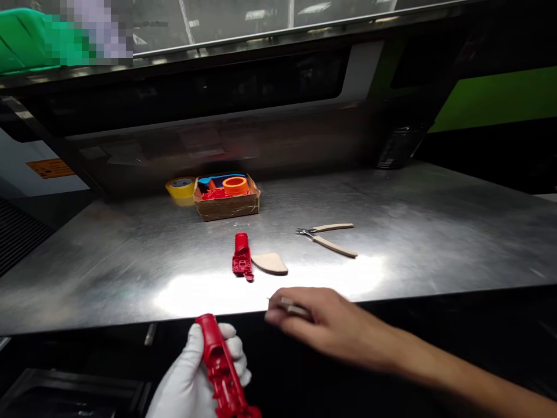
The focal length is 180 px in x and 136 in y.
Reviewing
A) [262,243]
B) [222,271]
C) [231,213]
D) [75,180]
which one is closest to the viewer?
[222,271]

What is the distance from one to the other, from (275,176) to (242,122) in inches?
9.61

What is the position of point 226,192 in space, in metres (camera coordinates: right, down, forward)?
(-0.162, -0.068, 0.552)

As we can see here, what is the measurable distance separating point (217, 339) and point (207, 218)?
0.31 m

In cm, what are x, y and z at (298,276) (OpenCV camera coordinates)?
(3.1, 15.0, 32.5)

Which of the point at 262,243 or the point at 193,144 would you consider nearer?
the point at 262,243

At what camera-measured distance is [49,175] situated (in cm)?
48.6

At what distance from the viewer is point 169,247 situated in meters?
0.36

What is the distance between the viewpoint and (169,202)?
54.6 cm

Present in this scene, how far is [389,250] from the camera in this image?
38.7 centimetres

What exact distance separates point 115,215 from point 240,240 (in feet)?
1.44

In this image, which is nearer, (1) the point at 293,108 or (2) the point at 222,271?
(2) the point at 222,271

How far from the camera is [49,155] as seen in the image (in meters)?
0.44

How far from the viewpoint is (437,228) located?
0.45m

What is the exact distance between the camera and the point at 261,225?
1.444 ft

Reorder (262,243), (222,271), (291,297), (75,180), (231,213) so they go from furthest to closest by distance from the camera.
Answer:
(75,180), (231,213), (262,243), (222,271), (291,297)

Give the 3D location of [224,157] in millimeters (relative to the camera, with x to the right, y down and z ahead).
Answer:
(-179, -231, 592)

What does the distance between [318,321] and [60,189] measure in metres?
0.90

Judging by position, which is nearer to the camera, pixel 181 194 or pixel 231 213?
pixel 231 213

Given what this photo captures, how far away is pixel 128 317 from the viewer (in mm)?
237

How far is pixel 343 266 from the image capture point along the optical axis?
34.8cm

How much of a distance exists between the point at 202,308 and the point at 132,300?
0.414 feet

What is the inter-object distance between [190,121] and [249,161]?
0.24 meters
